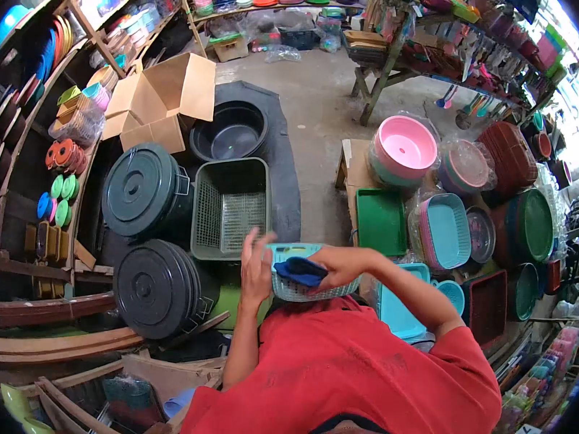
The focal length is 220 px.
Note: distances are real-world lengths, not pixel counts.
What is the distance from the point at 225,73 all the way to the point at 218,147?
3.947ft

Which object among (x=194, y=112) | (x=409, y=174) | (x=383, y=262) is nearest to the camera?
(x=383, y=262)

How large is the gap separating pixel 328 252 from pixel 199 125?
1368 mm

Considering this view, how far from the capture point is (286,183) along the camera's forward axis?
1674 millimetres

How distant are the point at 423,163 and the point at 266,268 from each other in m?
0.89

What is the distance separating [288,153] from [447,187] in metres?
1.22

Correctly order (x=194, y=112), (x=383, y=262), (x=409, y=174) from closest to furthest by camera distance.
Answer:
(x=383, y=262), (x=409, y=174), (x=194, y=112)

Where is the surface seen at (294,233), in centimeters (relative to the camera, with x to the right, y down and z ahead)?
(3.4, 11.1, 153.6)

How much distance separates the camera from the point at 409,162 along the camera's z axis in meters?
0.89

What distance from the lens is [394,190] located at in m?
1.08

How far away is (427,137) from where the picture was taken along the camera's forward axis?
0.85m

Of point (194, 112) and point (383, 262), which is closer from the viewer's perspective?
point (383, 262)

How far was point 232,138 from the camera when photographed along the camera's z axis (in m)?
1.57

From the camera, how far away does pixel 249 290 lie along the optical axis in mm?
446

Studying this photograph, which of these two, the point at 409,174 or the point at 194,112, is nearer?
the point at 409,174

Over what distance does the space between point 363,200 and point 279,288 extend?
0.91 m

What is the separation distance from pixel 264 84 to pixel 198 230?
1.58 meters

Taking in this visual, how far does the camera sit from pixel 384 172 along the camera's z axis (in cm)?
93.8

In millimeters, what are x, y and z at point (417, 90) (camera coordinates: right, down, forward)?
(1656, -1616, 2183)

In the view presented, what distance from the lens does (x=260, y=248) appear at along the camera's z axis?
0.49 meters

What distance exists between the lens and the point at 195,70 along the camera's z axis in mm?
1326

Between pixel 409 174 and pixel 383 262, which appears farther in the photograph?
pixel 409 174

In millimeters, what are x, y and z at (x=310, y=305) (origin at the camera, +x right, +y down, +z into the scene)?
(52, 221, 529)
